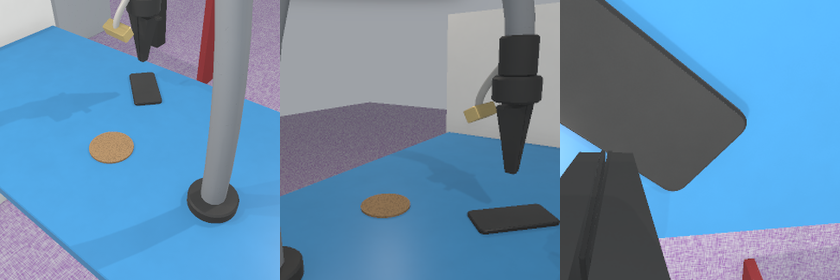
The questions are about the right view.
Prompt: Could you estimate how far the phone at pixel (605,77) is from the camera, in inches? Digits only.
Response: 6.3

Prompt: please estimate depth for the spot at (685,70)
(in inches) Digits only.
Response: 6.6

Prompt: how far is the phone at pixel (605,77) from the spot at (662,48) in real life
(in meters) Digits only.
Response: 0.034

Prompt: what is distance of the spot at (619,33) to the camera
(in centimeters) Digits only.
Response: 15.1

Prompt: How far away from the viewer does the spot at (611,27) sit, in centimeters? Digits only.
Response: 14.9

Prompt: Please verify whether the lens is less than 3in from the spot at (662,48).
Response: Nope

